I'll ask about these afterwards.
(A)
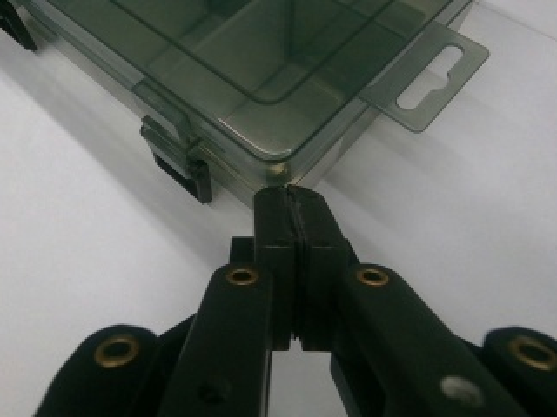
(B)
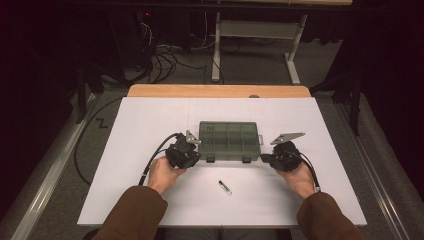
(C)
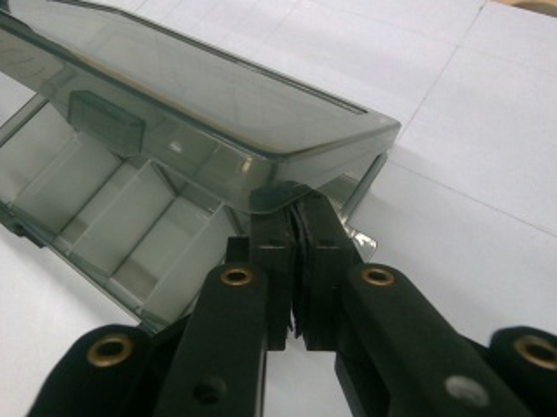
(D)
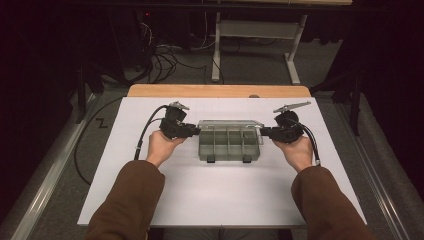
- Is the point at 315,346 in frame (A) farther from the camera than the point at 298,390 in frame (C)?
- No.
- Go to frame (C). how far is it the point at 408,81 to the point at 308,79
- 6.4 centimeters.
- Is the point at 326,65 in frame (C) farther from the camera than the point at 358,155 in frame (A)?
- Yes.
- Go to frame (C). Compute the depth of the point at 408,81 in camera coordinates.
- 25.0 centimeters.
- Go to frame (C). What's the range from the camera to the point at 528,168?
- 21.6 centimeters.
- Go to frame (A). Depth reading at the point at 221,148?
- 10.5 centimeters.
